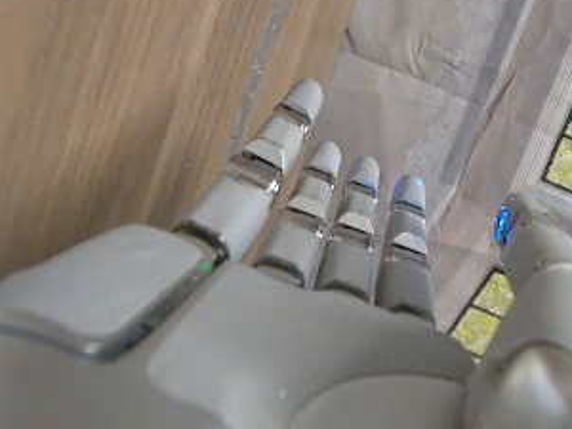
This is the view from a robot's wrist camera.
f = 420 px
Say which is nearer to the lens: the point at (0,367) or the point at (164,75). point at (0,367)
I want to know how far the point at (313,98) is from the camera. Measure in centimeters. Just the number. 16
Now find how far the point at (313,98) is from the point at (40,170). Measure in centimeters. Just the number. 9
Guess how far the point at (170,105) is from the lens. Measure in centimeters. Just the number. 20
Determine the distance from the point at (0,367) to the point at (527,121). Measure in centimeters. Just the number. 53
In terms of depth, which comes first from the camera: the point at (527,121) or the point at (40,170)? point at (40,170)
